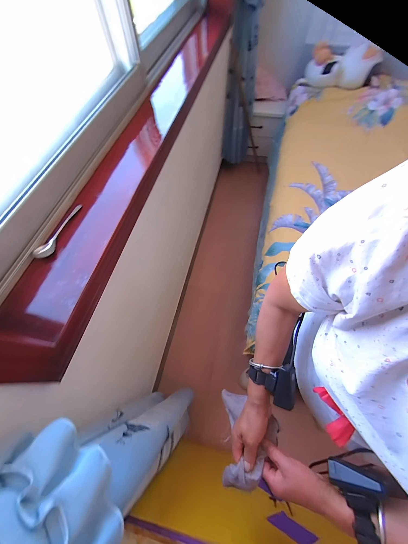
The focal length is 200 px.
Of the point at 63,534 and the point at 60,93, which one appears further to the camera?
the point at 60,93

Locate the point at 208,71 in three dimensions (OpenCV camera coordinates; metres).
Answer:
(0.027, -1.149, 1.175)

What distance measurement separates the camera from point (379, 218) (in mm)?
158

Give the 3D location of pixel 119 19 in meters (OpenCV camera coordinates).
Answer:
(-0.235, -0.700, 0.569)

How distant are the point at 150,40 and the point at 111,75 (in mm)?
710

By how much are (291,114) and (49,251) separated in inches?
62.28

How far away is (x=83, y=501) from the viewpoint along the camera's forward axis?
0.744 ft

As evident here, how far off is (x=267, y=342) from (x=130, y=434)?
33.9cm

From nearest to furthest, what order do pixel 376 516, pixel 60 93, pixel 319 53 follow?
pixel 376 516 → pixel 60 93 → pixel 319 53

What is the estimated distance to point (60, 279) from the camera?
39.8cm

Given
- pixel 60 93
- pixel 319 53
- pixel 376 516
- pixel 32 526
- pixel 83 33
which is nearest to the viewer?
pixel 32 526

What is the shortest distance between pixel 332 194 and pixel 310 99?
0.771 metres

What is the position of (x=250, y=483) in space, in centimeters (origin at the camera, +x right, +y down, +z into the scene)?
(8.5, 38.5, 37.3)

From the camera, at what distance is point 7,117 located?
78.2 centimetres

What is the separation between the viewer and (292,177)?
1.222m

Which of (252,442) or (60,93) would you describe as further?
(60,93)

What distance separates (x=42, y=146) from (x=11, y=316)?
0.882 m

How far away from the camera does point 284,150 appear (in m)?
1.106

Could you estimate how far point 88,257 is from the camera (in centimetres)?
42.1

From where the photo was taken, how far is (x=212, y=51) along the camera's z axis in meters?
1.056

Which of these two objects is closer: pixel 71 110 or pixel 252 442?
pixel 252 442

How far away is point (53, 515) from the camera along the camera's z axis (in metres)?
0.205

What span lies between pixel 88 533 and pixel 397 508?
1.317 ft
